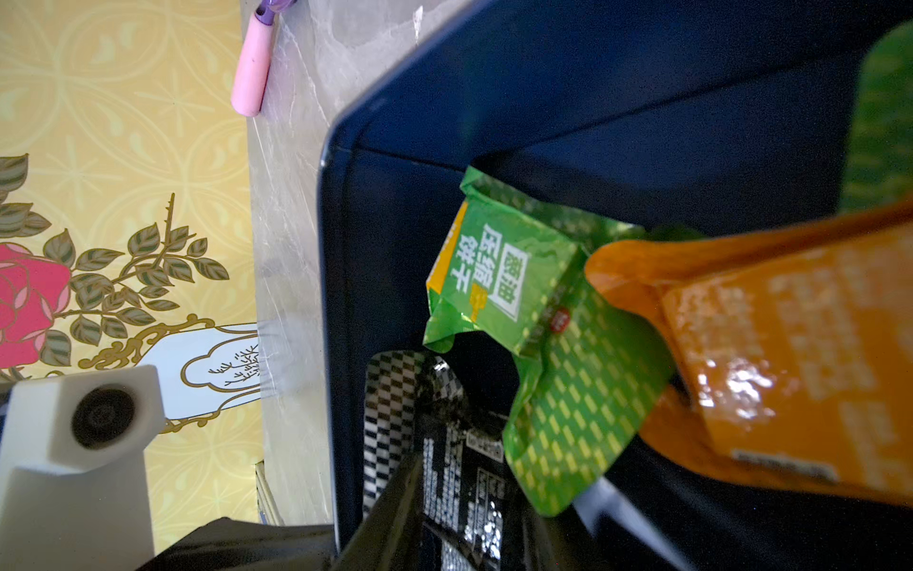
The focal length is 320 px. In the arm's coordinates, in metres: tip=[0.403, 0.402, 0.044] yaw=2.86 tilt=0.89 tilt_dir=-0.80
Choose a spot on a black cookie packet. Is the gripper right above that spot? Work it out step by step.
Black cookie packet: pixel (460, 485)
Where the gripper would land: (465, 469)
Gap right in the picture ≈ 0.002 m
Gap up in the picture ≈ -0.003 m
Picture right, in the arm's axes = (cos(yaw), sin(yaw)) = (cos(2.86), sin(2.86)) = (-0.961, 0.278)
Picture up, in the arm's axes = (-sin(yaw), cos(yaw)) = (-0.278, -0.961)
Move = gap right · picture right + gap up · picture up = 0.002 · (-0.961, 0.278) + (-0.003) · (-0.278, -0.961) = (-0.001, 0.003) m
Target = tip + move = (0.403, 0.402) + (-0.001, 0.003) = (0.402, 0.405) m
Length of the move = √((-0.001)² + 0.003²) = 0.003 m
Lined up (within 0.02 m)? 0.003 < 0.02, so yes
